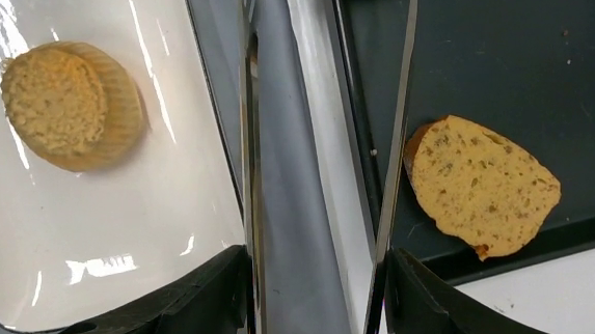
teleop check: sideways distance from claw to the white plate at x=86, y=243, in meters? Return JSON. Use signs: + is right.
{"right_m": -0.142}
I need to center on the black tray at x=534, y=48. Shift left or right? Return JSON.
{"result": "right"}
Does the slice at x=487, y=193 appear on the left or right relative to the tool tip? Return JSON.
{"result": "right"}
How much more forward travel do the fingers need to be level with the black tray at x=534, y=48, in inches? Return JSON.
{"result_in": 7.7}
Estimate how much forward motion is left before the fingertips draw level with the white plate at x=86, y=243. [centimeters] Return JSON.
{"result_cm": 5.6}
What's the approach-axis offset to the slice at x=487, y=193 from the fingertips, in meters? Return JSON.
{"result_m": 0.105}
